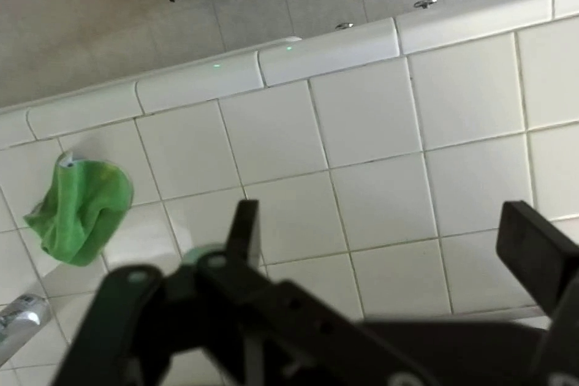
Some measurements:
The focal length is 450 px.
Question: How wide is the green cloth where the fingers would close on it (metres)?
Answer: 0.10 meters

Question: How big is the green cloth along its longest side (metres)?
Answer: 0.14 meters

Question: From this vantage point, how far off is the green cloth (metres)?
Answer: 0.59 meters

